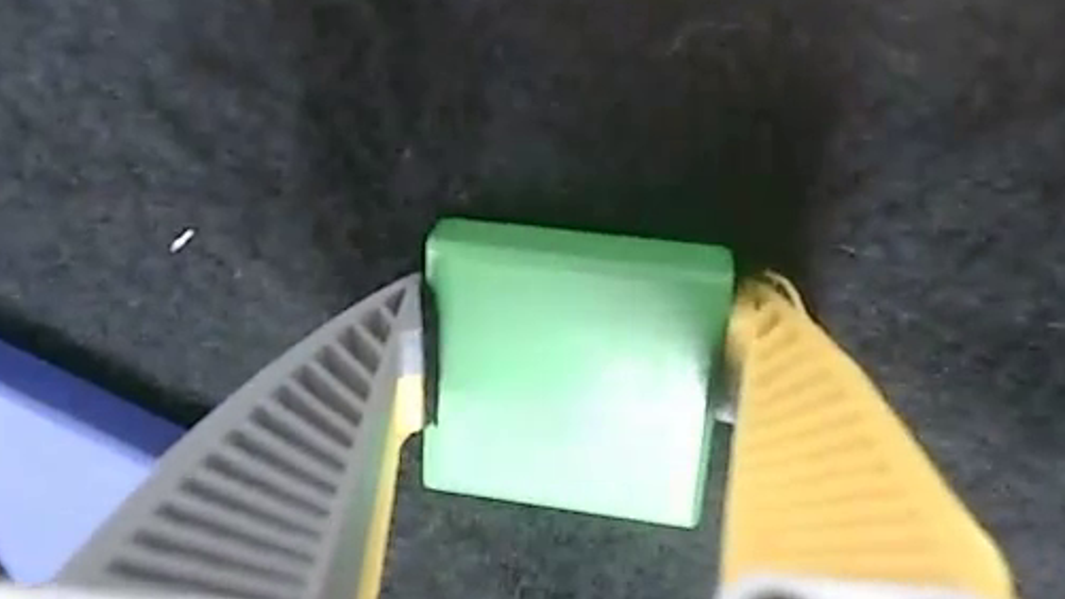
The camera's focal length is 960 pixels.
the green square at (577, 385) breadth ... 3.6 cm
the green square at (577, 385) distance to camera ... 12.8 cm
